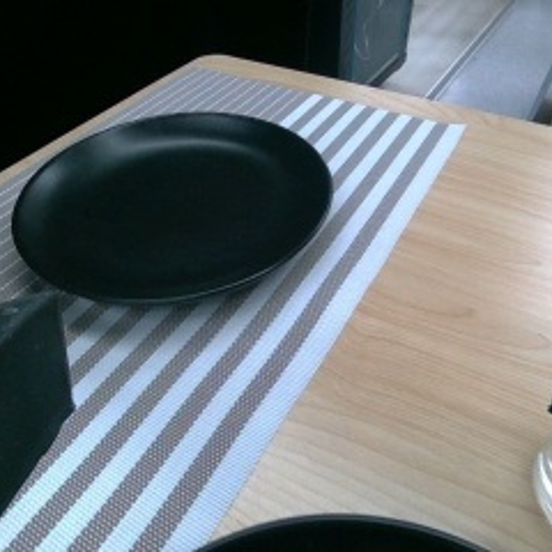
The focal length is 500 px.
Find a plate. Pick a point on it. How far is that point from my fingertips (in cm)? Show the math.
Where the fingertips would meet: at (308, 304), depth ≈ 11.2 cm
Plate: at (171, 208), depth ≈ 35.9 cm
Forward = object depth - fingertip depth = 35.9 - 11.2 = 24.7 cm
Right of the fingertips ≈ -7.9 cm
Down from the fingertips ≈ -5.5 cm
Total distance = √(forward² + right² + down²) = √(24.7² + (-7.9)² + (-5.5)²) = 26.5 cm
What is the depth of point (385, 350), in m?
0.271
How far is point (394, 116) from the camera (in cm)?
45.6
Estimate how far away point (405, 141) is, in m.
0.422
